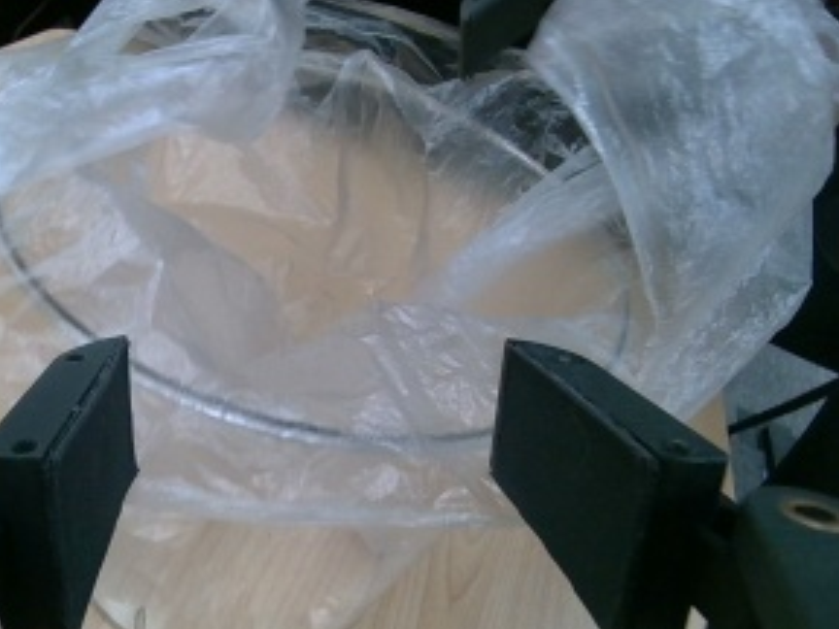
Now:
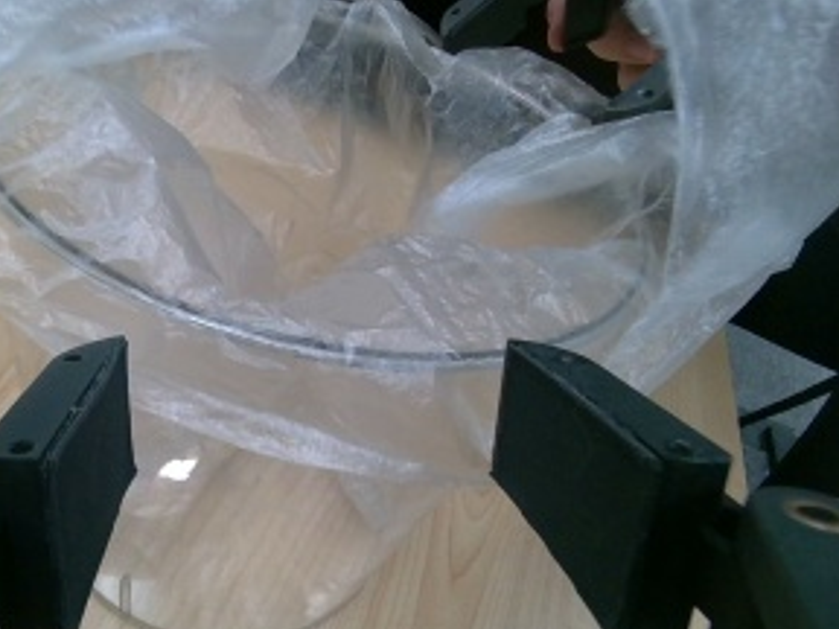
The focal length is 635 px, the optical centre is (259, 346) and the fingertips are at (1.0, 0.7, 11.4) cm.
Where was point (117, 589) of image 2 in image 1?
[133, 619]
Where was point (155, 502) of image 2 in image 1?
[164, 530]
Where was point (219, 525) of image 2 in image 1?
[227, 553]
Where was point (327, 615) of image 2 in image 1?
out of view
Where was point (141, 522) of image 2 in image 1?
[151, 549]
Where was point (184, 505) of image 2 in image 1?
[193, 535]
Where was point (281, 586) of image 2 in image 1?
[287, 612]
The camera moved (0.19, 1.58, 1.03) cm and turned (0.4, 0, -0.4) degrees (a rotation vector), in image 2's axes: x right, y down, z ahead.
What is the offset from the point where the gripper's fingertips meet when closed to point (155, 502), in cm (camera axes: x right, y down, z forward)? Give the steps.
Match in image 1: (164, 530)
Lens distortion: small
Without the rotation = (164, 530) rotated by (-0.4, 0, 0.4) degrees = (163, 534)
Disparity in y = 534 - 502 = 32 px
Pixels from centre = 534 - 346 = 188 px
Depth = (focal length * move down - pixels from centre * move ahead) / disparity = (635 * 1.58 - 188 * 1.03) / 32 = (1003.3 - 193.64) / 32 = 809.66 / 32 = 25.3 cm
Right of the camera = (x - centre x) * depth / focal length = (155 - 259) * 25.3 / 635 = -4.1 cm
Down from the camera = (y - centre y) * depth / focal length = (502 - 346) * 25.3 / 635 = 6.2 cm
Offset = (right, down, depth) - fingertips = (-4.1, 6.2, 25.3) - (1.0, 0.7, 11.4) = (-5.1, 5.5, 13.9) cm
Between the fingers? no
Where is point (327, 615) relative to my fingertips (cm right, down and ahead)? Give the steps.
Match in image 1: out of view, so can't triangulate
Depth by eye ≈ 23.1 cm
Right of the camera = (x - centre x) * depth / focal length = (327 - 259) * 23.1 / 635 = 2.5 cm
Down from the camera = (y - centre y) * depth / focal length = (615 - 346) * 23.1 / 635 = 9.8 cm
Offset = (right, down, depth) - fingertips = (2.5, 9.8, 23.1) - (1.0, 0.7, 11.4) = (1.5, 9.1, 11.7) cm
Between the fingers? no
